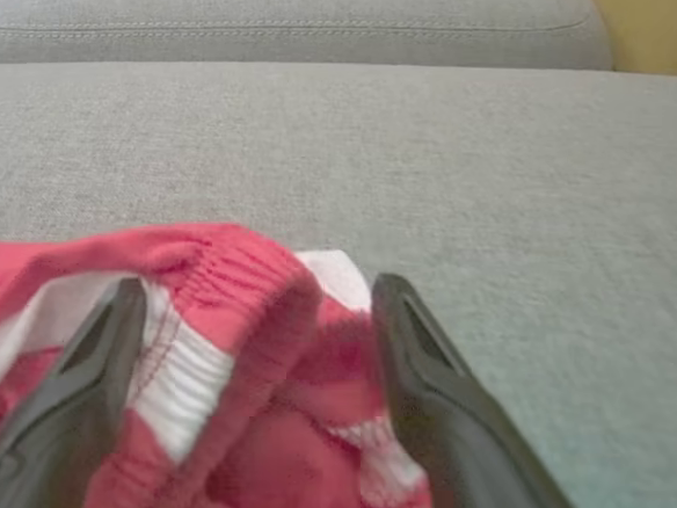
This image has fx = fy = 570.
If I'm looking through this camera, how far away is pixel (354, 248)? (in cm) About 18.6 centimeters
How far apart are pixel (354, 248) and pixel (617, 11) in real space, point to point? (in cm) About 46.8 centimeters
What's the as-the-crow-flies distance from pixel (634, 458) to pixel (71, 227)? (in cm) About 17.1 centimeters
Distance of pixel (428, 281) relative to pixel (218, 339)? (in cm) About 9.5 centimeters
